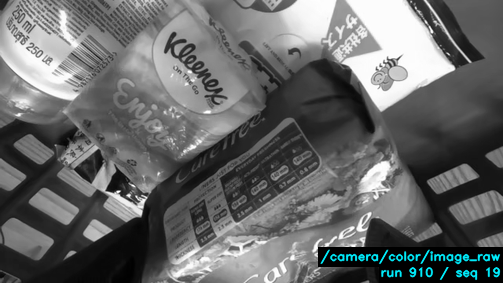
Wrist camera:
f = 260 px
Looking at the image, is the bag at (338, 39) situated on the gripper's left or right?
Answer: My answer: right.
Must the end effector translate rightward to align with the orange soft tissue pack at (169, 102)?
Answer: no
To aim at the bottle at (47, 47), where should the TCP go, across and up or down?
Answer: Needs 8.7 centimetres to the left and 6.1 centimetres up to point at the bottle at (47, 47).
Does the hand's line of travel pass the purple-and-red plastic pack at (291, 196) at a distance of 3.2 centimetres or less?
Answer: yes
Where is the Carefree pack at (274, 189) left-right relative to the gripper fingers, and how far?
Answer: Looks like 0.9 centimetres to the right.
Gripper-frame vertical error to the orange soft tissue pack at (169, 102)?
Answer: A correction of 4.3 centimetres up.
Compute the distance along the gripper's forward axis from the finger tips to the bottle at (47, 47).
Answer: 4.4 centimetres forward.
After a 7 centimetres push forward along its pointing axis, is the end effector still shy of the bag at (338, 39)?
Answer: no
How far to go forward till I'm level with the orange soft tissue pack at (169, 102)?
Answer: About 2.5 centimetres.
